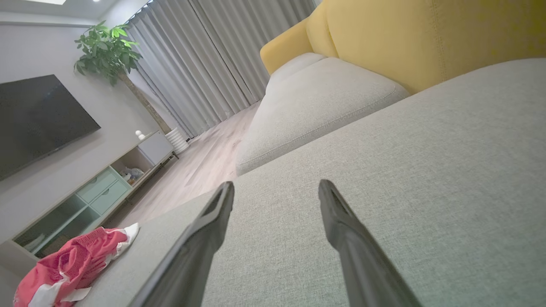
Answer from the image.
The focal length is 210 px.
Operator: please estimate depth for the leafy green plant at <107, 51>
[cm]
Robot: Roughly 259.9 centimetres
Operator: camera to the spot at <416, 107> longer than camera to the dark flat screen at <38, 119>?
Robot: No
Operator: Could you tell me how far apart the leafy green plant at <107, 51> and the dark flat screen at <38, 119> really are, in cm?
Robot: Roughly 124.0 centimetres
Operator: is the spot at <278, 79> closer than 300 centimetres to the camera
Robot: Yes
